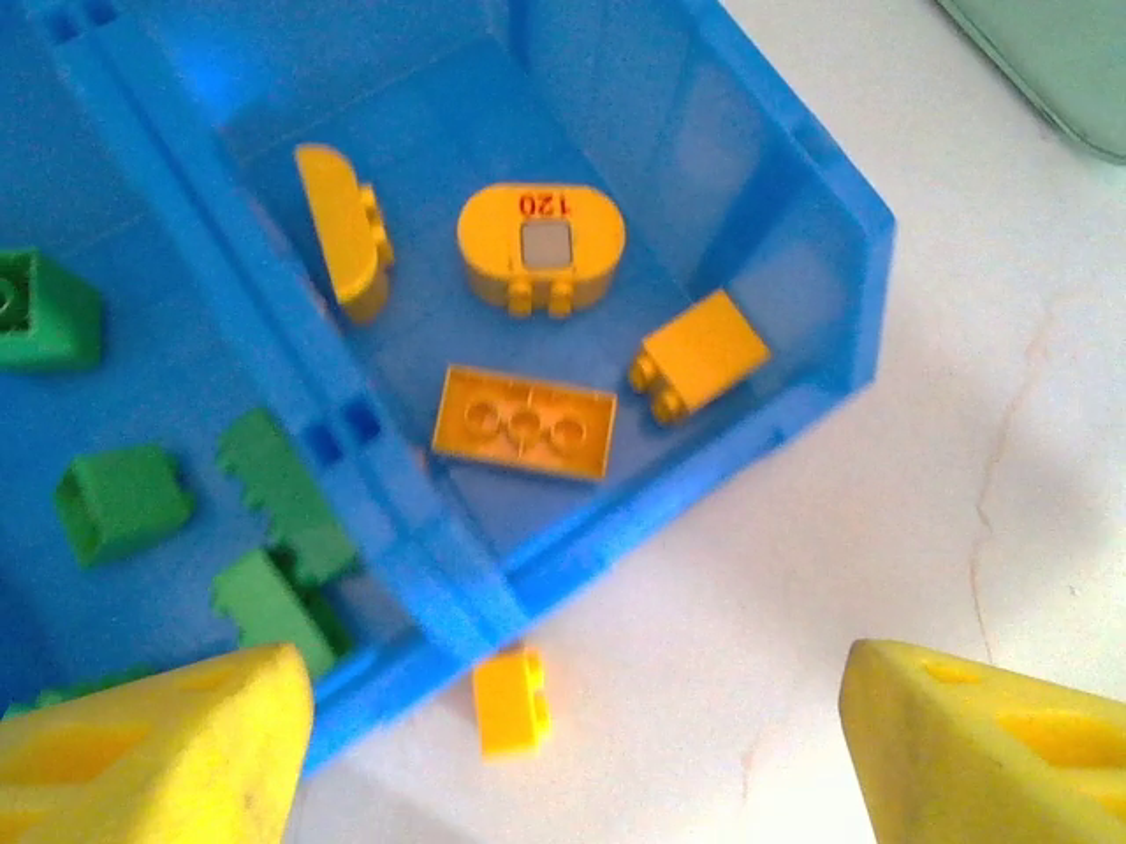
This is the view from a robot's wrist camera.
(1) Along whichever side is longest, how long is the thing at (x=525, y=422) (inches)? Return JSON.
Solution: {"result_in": 2.5}
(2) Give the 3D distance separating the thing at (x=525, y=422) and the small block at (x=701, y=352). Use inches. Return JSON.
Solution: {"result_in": 2.7}
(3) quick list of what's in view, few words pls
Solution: blue divided bin, green bricks, yellow-orange bricks, yellow gripper fingers, white tabletop, green item in corner
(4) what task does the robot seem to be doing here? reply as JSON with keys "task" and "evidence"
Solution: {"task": "sorting toy bricks by colour into a divided bin", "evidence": "green and yellow-orange bricks sit in separate compartments, with one yellow brick still on the table between the gripper fingers"}
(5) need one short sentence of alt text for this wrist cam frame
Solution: Yellow gripper fingers above a loose yellow brick beside a blue divided bin of green and yellow toy bricks.
